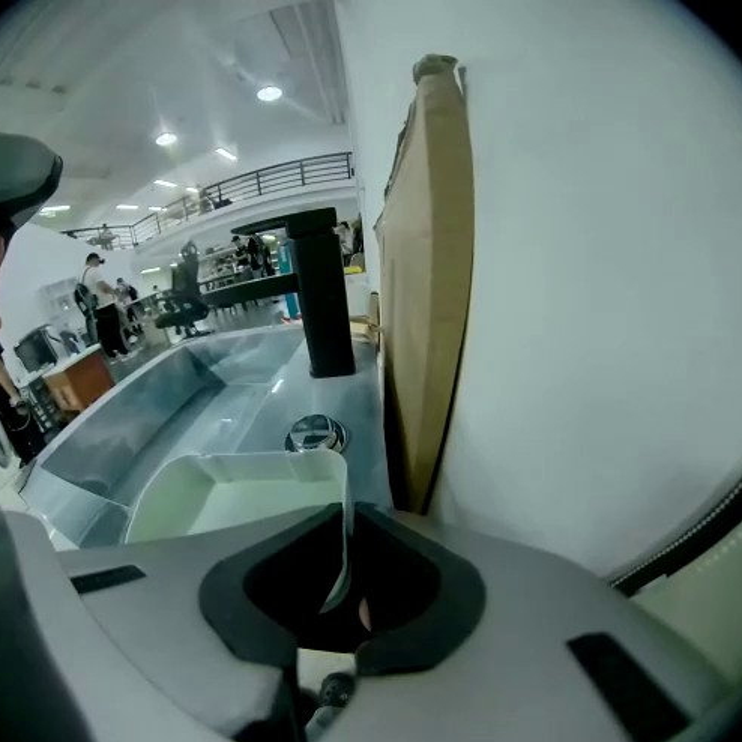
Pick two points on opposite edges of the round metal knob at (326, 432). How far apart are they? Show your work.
Actual size ~ 5.0 cm
Edge pixels: (289, 432), (349, 433)
Size in pixels = sqrt((349 - 289)**2 + (433 - 432)**2) = 60 px
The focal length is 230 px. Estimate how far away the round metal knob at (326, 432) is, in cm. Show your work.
Depth = focal length * actual size / size in pixels = 230 * 5.0 / 60 = 19.2 cm
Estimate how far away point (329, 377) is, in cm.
26.3
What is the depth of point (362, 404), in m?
0.21
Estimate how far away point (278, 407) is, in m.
0.23
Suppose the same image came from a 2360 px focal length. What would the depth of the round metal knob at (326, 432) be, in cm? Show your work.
Depth = focal length * actual size / size in pixels = 2360 * 5.0 / 60 = 196.7 cm
